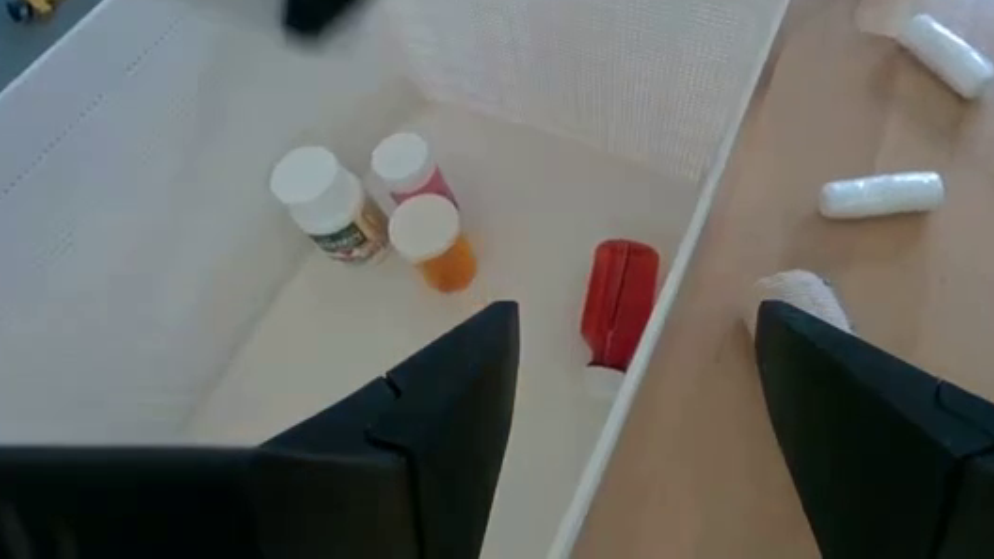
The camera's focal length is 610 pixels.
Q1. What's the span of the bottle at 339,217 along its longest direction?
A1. roughly 9.6 cm

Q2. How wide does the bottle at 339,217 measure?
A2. roughly 4.6 cm

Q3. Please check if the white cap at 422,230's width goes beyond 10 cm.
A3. no

